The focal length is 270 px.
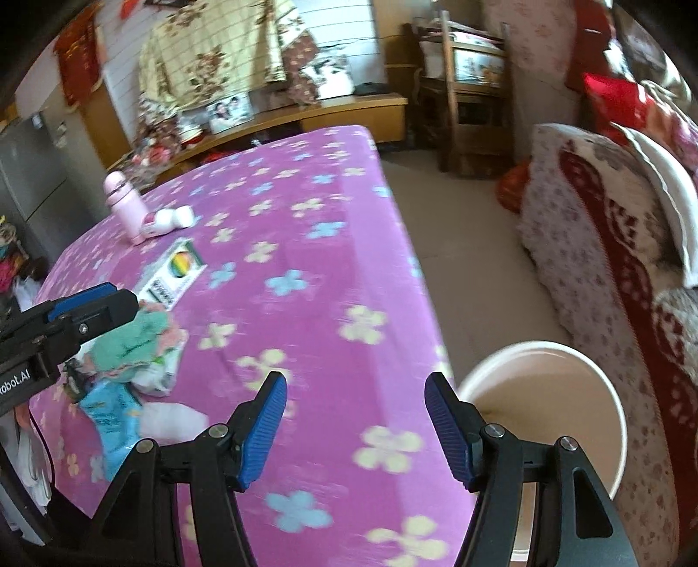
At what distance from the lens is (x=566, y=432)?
0.957ft

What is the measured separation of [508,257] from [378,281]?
2.633 feet

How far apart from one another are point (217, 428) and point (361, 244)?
25.3 cm

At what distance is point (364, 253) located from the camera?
11.26 inches

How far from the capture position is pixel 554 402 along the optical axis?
0.313 metres

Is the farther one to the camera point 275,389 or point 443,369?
point 443,369

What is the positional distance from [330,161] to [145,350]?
443mm

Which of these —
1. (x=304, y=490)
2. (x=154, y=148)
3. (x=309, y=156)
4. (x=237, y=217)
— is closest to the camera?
(x=304, y=490)

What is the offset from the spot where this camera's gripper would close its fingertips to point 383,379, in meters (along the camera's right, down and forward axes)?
(0.023, 0.016, 0.070)

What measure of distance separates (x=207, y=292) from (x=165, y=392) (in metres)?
0.131

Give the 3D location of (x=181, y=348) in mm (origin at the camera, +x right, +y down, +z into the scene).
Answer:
(-178, 41, 239)

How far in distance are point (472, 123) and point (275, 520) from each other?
1568mm

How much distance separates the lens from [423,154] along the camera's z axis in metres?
1.407

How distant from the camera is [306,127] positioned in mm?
1124

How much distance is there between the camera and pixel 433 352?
208 mm

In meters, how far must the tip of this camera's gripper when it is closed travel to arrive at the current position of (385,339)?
0.095

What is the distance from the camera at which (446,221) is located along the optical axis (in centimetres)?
99.4

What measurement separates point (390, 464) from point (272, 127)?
1.563 metres

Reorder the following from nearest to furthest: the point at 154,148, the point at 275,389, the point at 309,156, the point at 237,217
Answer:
1. the point at 275,389
2. the point at 237,217
3. the point at 309,156
4. the point at 154,148

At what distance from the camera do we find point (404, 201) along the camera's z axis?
3.650ft

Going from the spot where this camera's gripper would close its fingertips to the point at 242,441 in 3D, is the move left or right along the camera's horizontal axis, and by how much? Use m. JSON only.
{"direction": "left", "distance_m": 0.034}

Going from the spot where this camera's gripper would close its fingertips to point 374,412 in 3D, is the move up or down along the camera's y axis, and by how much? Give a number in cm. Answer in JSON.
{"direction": "down", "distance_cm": 3.8}

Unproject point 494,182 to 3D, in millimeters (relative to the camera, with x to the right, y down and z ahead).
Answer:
(743, -664, 1143)

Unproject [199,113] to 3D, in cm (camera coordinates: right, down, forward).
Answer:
(-90.6, -116.9, 108.3)

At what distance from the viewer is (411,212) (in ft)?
3.468

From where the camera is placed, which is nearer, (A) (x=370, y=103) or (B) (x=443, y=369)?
(B) (x=443, y=369)

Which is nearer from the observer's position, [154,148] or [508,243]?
[508,243]
